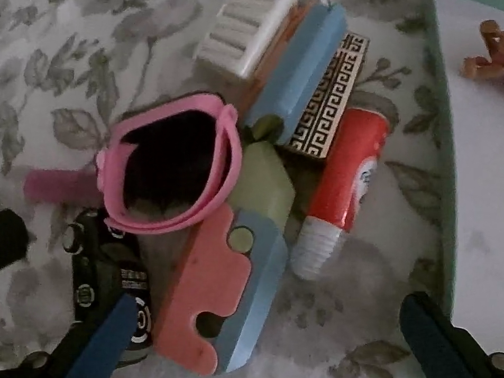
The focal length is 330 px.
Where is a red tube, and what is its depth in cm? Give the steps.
Location: (339, 190)
Endpoints: (307, 279), (370, 110)
Span in the image = √((370 - 307)² + (279 - 110)²) = 180 px
Real span ≈ 7.5 cm
Distance from the camera = focal length × real span / span in the image = 330 × 7.5 / 180 = 13.8 cm
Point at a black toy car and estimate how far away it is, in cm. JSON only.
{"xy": [108, 273], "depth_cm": 11.8}
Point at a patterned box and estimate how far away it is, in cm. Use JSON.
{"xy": [332, 104], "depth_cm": 14.4}
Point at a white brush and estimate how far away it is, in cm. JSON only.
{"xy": [244, 28], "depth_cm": 12.8}
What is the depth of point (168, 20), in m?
0.193
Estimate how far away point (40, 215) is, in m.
0.161
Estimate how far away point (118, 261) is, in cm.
12.3
